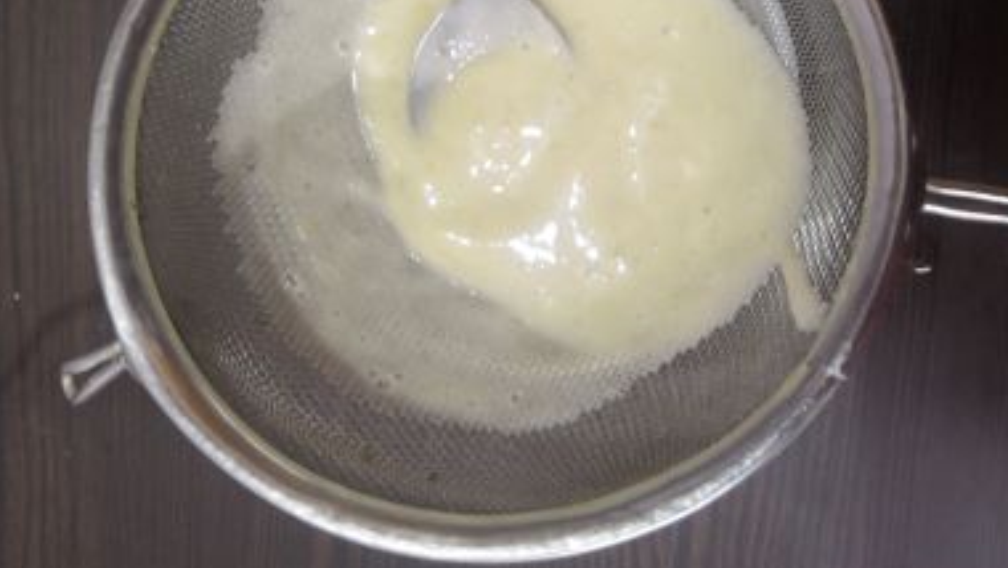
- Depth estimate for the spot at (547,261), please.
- Around 38.4 centimetres.
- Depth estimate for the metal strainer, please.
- Its depth is about 37.8 centimetres.
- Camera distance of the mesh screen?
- Estimated at 38.2 centimetres.
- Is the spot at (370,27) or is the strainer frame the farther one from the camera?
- the spot at (370,27)
